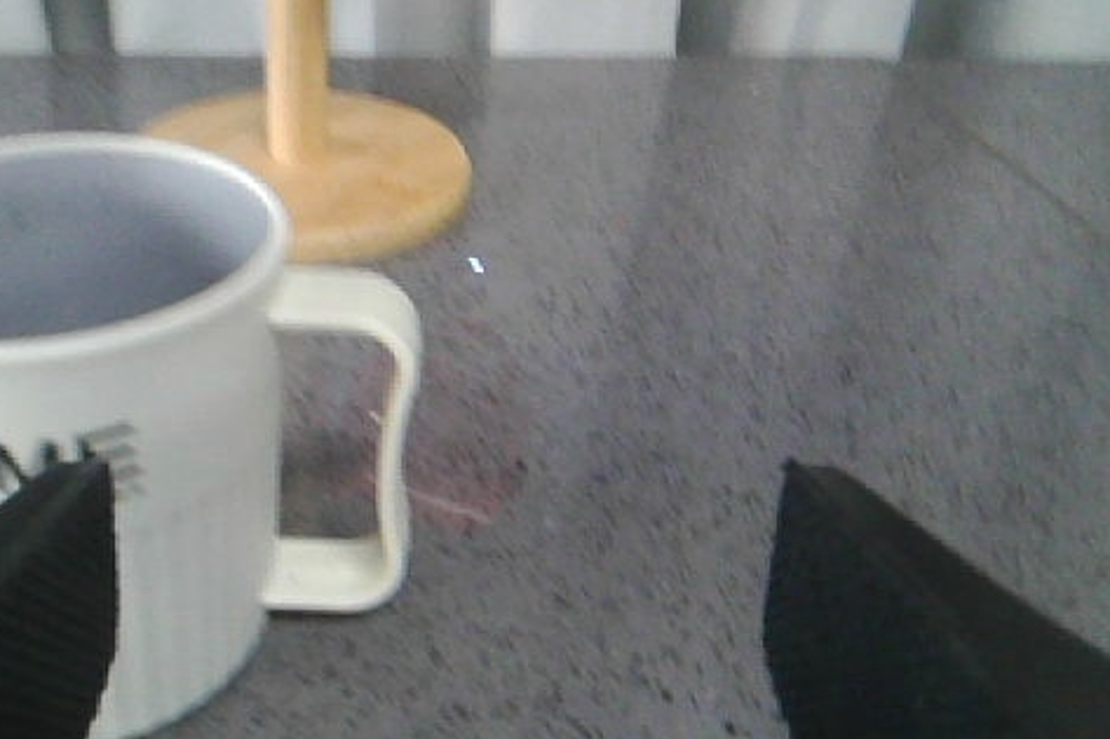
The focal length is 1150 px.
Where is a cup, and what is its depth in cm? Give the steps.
Location: (26, 301)
Edges: (49, 133), (217, 688)
Span in the image = √((217 − 49)² + (688 − 133)²) = 580 px
Actual span ≈ 11.8 cm
Distance = focal length × actual span ÷ span in the image = 1150 × 11.8 ÷ 580 = 23.4 cm
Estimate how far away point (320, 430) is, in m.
0.31
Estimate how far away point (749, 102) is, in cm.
54.0
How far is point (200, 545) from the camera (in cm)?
21.1
